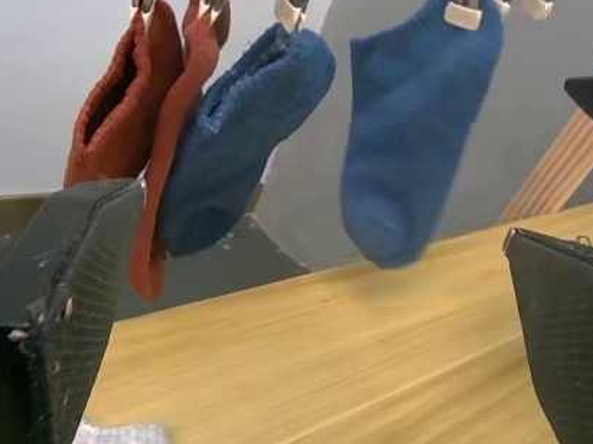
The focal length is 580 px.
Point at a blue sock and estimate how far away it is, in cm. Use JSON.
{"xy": [422, 72], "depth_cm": 31.4}
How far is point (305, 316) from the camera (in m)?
0.424
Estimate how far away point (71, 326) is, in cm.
6.9
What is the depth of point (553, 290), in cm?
9.1
